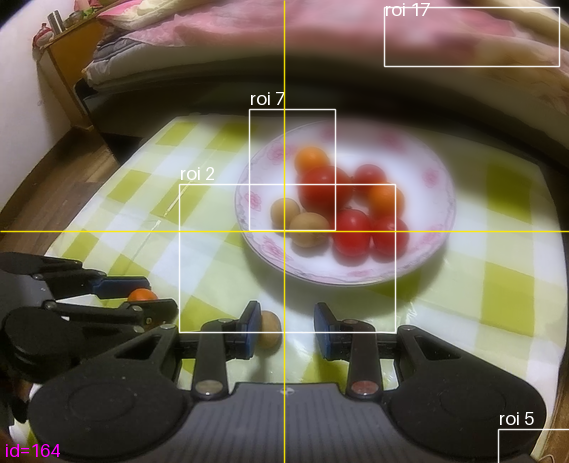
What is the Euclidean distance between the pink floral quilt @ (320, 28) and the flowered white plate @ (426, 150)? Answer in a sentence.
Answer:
It's about 15.1cm.
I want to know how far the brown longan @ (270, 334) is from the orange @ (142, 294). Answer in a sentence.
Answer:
I'd say 10.0cm.
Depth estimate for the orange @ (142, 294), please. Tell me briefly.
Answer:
Depth: 17.6cm.
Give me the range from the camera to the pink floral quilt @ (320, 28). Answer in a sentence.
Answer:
Its depth is about 18.2cm.
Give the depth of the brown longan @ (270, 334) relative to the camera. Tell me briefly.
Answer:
Roughly 16.5cm.
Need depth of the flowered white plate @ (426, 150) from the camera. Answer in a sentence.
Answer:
It's roughly 20.2cm from the lens.
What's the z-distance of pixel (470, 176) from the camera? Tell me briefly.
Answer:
Somewhere near 21.2cm.
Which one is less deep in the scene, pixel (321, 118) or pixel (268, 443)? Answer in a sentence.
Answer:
Pixel (268, 443) is in front.
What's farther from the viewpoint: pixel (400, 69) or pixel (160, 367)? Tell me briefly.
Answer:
Looks like pixel (400, 69).
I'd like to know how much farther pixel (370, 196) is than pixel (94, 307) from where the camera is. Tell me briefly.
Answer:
Estimated 6.8cm.
